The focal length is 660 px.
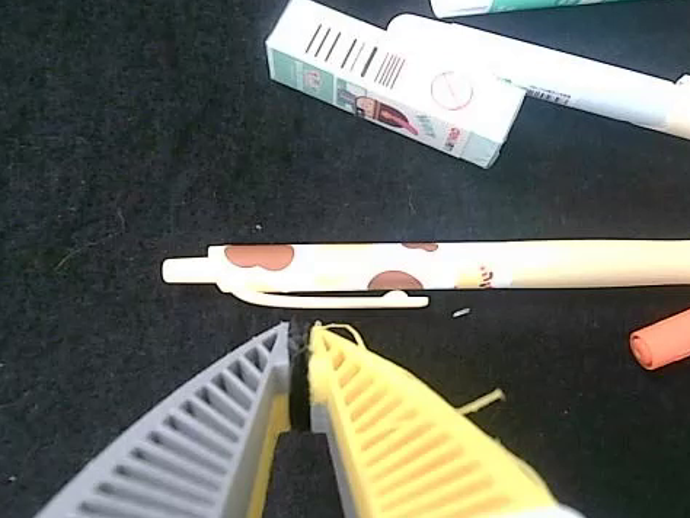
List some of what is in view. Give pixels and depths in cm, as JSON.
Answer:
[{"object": "cream spotted pen", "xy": [501, 265], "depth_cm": 15.4}, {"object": "white pen", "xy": [648, 101], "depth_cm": 16.2}, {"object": "boxed eraser", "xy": [392, 80], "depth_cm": 15.9}]

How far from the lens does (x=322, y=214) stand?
0.166 meters

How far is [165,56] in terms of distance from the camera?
0.176m

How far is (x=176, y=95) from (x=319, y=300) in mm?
66

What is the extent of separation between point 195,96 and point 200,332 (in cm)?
6.2

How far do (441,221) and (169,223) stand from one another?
6.8 centimetres

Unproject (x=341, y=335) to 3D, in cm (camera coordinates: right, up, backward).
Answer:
(-0.1, -1.8, -15.8)

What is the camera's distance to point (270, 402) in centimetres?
11.8

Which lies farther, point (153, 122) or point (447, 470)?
point (153, 122)

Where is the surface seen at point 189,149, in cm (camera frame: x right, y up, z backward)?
(-4.0, 2.8, -17.0)

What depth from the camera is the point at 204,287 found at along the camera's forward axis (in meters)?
0.161

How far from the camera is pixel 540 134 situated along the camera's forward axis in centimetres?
17.0

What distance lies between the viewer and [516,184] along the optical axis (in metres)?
0.167

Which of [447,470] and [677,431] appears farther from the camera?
[677,431]

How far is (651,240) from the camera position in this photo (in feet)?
0.537

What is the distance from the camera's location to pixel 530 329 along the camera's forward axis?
159mm

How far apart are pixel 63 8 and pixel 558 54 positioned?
0.132 m
